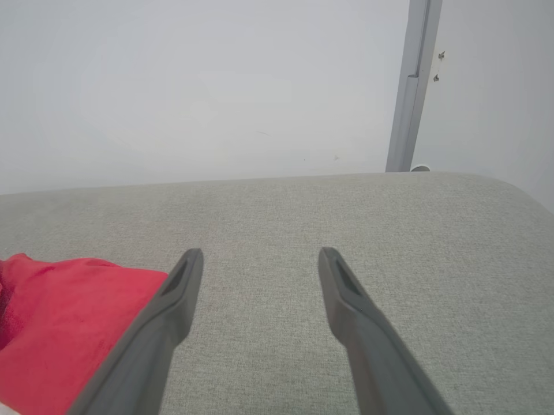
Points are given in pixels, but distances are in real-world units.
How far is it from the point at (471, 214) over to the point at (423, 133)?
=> 35.2 centimetres
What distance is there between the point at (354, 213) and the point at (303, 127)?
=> 29.5 centimetres
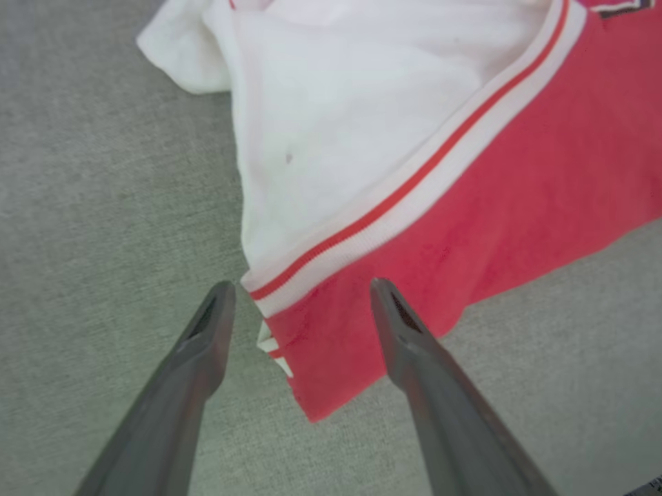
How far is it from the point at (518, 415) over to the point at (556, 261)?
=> 7.9 centimetres
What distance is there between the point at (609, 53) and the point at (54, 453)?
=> 30.4 centimetres
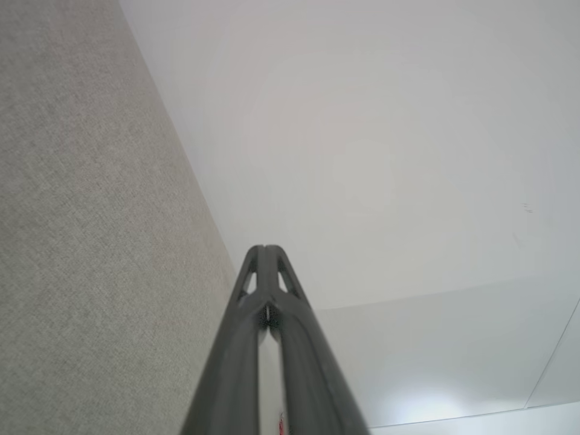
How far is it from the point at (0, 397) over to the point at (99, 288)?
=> 7.5 centimetres
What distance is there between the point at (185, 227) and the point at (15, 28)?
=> 22.3 centimetres
